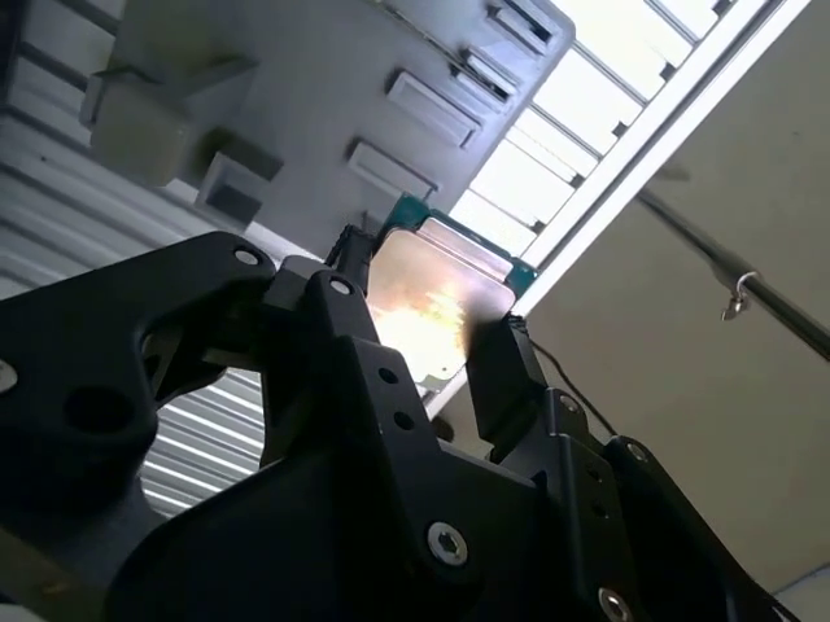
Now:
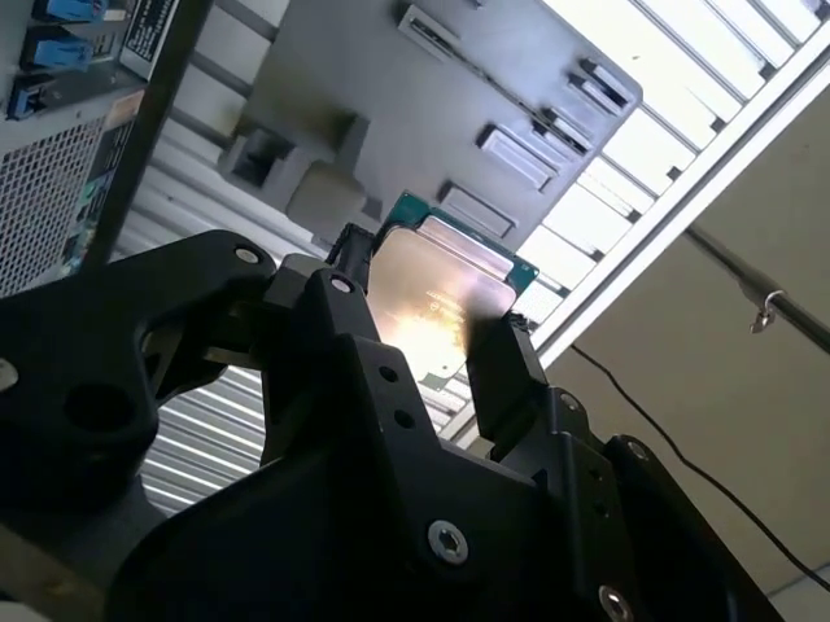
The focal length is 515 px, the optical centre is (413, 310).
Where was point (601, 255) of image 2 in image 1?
[542, 227]
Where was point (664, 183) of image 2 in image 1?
[608, 141]
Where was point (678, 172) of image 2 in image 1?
[624, 128]
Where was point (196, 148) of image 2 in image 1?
[59, 94]
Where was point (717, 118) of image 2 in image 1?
[667, 64]
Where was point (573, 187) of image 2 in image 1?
[503, 144]
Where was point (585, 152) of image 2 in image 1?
[507, 98]
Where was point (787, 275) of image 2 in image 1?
[777, 269]
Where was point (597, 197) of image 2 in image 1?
[531, 157]
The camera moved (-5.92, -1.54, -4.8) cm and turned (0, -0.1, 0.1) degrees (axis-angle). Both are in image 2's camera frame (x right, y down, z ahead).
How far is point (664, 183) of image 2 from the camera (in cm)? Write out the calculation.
In image 1: (608, 141)
Lens distortion: small
With the camera's turn undone = (608, 141) rotated by (0, 0.1, -0.1) degrees = (609, 141)
Shift in x = 609 − 664 = -55 px
Pixels from centre = 609 − 413 = 196 px
Depth = (focal length × move right − pixels from centre × move ahead) / shift = (515 × (-5.92) − 196 × (-4.8)) / (-55) = (-3048.8 − (-940.8)) / (-55) = -2108 / (-55) = 38.3 cm
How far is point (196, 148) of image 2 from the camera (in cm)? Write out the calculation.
In image 1: (59, 94)
Lens distortion: small
With the camera's turn undone = (59, 94) rotated by (0, 0.1, -0.1) degrees = (60, 95)
Shift in x = 60 − 196 = -136 px
Pixels from centre = 60 − 413 = -353 px
Depth = (focal length × move right − pixels from centre × move ahead) / shift = (515 × (-5.92) − (-353) × (-4.8)) / (-136) = (-3048.8 − 1694.4) / (-136) = -4743.2 / (-136) = 34.9 cm
